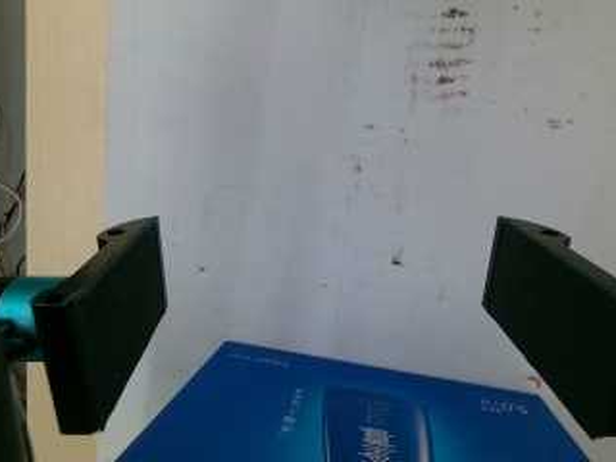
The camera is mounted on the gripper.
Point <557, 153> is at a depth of 11.7 in.
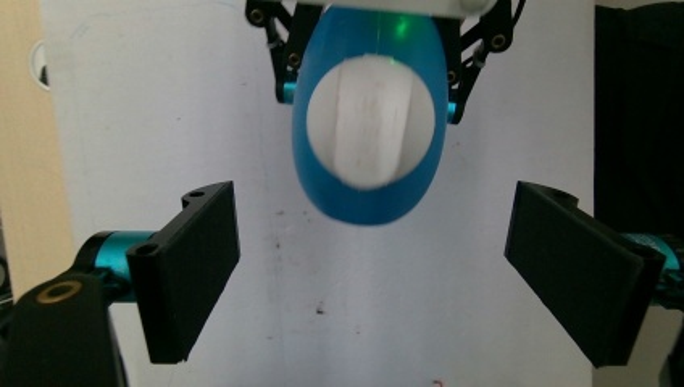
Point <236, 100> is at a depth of 12.9 in.
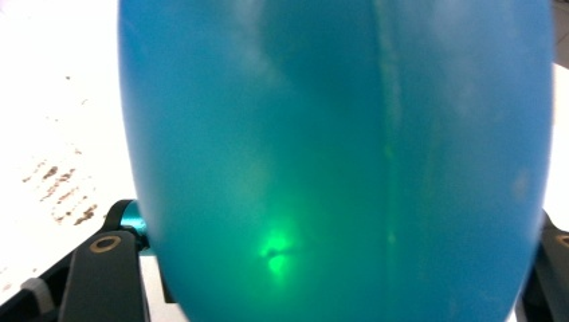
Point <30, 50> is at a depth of 9.9 in.
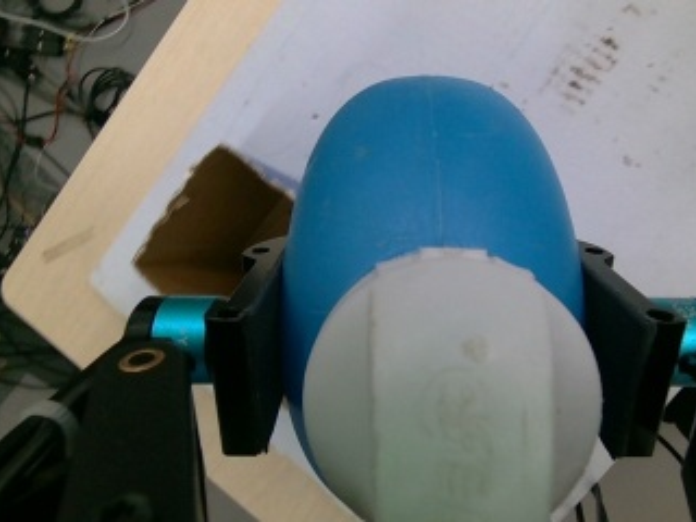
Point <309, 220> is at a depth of 3.5 in.
